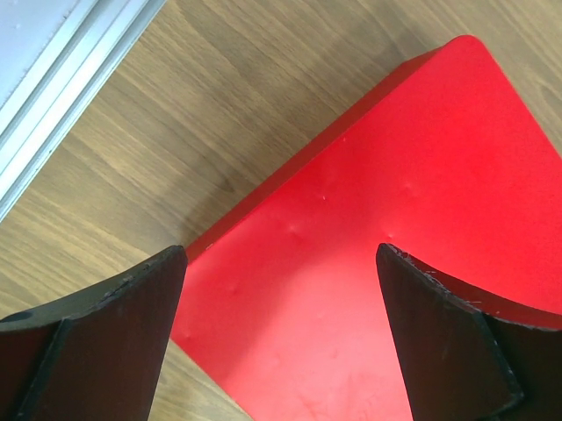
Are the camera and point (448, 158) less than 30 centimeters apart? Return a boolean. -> True
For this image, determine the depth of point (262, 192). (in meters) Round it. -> 0.22 meters, roughly.
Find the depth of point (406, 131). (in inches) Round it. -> Close to 8 inches.
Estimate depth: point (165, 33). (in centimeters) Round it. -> About 23 centimeters.
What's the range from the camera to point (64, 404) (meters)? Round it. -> Around 0.07 meters.
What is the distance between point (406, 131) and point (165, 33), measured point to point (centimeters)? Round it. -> They're about 17 centimeters apart.
